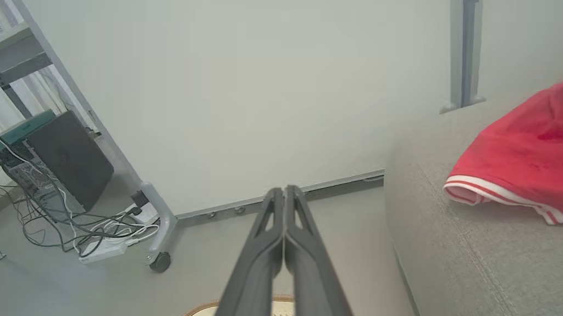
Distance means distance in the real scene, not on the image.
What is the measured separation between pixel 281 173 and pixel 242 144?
15.7 cm

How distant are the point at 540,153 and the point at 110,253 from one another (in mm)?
1244

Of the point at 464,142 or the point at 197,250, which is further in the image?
the point at 197,250

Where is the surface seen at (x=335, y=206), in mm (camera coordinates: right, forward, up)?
(177, 878, -160)

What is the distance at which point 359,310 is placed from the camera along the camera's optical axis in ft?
1.851

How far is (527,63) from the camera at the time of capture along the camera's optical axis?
2.183ft

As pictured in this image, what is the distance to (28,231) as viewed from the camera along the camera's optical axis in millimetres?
1429

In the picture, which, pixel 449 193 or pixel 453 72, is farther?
pixel 453 72

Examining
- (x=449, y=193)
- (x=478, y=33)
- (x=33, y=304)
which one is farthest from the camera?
(x=33, y=304)

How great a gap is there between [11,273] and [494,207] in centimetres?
173.5

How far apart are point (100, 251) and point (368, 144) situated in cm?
107.6

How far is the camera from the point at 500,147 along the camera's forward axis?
273mm

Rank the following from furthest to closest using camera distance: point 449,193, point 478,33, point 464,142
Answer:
point 478,33 > point 464,142 > point 449,193

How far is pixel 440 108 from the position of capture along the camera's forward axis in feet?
2.402

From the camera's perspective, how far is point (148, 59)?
69.3 cm

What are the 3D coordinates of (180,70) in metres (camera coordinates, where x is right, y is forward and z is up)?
(-0.262, 0.705, 0.227)

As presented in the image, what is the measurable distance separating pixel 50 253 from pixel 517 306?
1605mm

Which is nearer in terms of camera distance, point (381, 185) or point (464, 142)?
point (464, 142)

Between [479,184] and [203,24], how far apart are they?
2.110 ft

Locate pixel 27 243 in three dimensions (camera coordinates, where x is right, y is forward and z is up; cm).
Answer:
(-131.3, 131.9, -44.4)

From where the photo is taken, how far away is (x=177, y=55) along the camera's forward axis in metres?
0.687

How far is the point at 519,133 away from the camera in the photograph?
0.277 meters

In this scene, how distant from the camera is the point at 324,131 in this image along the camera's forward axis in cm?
78.2
